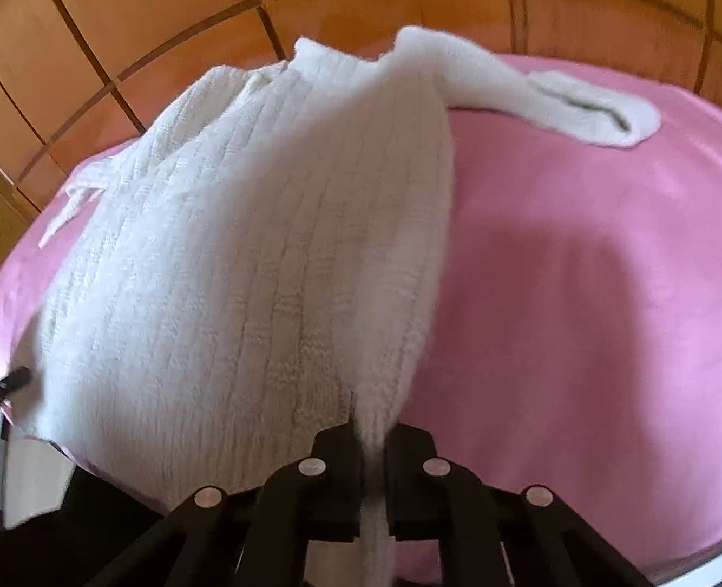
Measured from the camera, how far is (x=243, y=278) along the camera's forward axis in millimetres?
161

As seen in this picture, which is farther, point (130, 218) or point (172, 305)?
point (130, 218)

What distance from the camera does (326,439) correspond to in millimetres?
84

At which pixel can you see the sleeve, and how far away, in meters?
[558,102], 0.250 meters

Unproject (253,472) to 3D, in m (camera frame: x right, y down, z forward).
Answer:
(-0.045, 0.073, 0.119)

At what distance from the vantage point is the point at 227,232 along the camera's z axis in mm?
181

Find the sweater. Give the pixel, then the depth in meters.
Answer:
(239, 240), 0.175 meters

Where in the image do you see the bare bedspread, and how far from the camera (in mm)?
(612, 294), 149 mm

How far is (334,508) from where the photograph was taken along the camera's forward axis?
60mm

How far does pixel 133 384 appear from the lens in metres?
0.148

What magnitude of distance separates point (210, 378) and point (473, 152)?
236 millimetres

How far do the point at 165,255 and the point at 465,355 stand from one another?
0.187m

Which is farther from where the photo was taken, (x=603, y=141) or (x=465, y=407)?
(x=603, y=141)

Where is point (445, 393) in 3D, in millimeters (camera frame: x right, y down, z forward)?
(39, 46, 145)

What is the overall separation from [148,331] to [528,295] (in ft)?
0.699

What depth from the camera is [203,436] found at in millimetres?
127

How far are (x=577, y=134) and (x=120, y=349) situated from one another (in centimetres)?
38.1

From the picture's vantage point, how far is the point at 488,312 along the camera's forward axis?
0.165 meters

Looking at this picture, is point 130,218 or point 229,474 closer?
point 229,474

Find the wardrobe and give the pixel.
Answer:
(125, 18)

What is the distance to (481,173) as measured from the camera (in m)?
0.220
